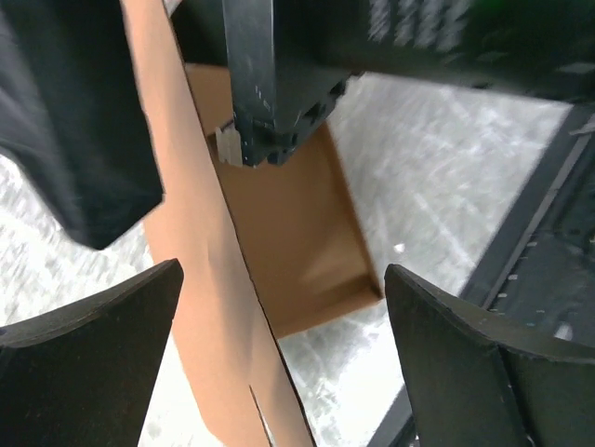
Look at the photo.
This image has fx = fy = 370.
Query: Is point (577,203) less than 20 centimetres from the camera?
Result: No
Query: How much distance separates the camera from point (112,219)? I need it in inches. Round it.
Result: About 3 inches
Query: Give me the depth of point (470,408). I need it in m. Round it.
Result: About 0.08 metres
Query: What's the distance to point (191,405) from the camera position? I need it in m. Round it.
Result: About 0.38 metres
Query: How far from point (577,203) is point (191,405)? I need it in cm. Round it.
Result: About 44 centimetres
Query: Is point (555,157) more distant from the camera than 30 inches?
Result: No
